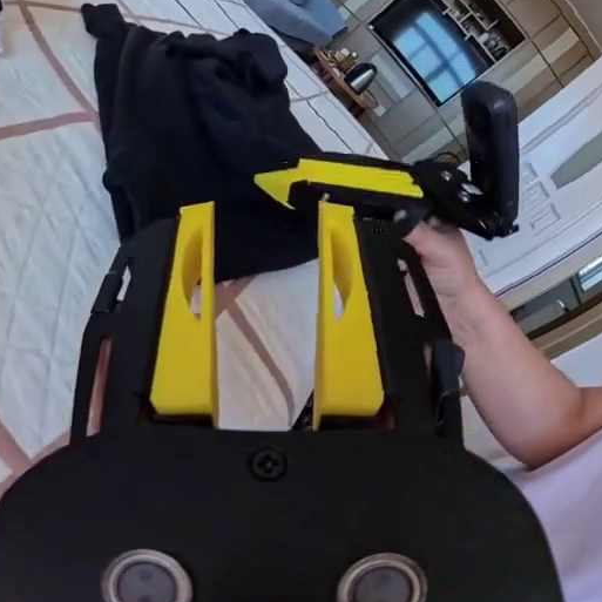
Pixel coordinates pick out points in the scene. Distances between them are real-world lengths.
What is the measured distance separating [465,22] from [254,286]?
14.085ft

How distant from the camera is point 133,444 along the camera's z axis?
54mm

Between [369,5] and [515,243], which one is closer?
[515,243]

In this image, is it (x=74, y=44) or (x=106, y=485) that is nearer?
(x=106, y=485)

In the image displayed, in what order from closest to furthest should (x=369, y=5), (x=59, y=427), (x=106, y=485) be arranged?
1. (x=106, y=485)
2. (x=59, y=427)
3. (x=369, y=5)

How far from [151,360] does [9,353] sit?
0.437 ft

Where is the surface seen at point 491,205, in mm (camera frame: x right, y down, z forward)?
(143, -61, 217)

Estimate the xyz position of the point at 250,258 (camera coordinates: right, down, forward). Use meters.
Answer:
(-0.046, -0.038, 0.296)

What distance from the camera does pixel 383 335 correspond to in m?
0.083

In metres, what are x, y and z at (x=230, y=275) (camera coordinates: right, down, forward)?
(-0.059, -0.021, 0.274)

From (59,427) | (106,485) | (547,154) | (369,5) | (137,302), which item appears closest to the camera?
(106,485)

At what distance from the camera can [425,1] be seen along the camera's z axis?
2572mm

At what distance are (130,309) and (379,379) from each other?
6.3cm

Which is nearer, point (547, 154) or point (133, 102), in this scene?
point (133, 102)

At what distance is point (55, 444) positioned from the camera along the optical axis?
13.7cm

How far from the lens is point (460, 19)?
2.603 metres

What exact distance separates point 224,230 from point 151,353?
8.58 inches

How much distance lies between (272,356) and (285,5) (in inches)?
109.97

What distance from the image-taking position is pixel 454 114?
3102mm

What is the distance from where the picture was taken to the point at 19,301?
0.143m

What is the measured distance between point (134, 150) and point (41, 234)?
0.103 m

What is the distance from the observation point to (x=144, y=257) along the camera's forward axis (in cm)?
8.9

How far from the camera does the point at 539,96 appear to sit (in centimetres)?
261.9
